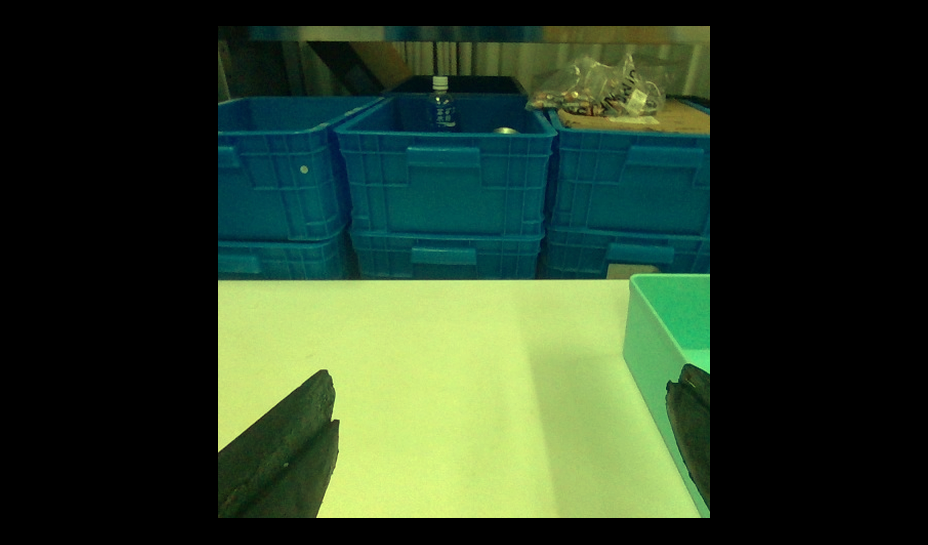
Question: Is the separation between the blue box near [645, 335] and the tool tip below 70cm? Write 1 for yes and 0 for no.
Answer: 1

